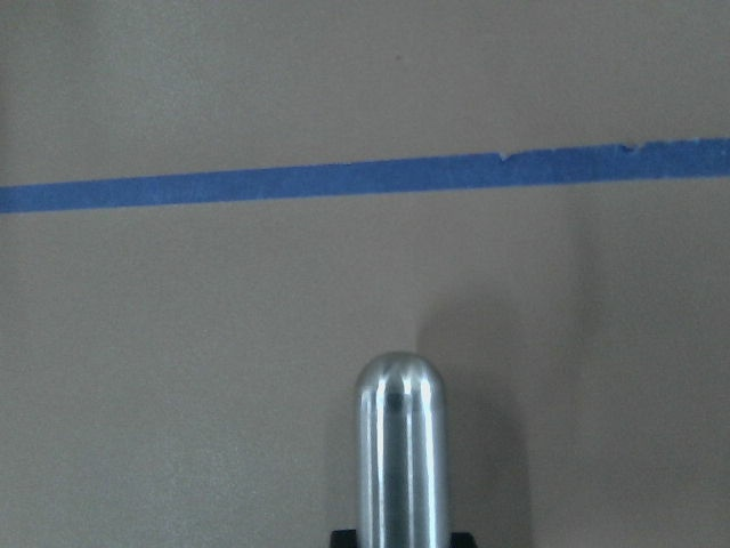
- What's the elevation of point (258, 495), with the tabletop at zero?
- It's 0.0 cm up.
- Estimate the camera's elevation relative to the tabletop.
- The camera is at 15.5 cm.
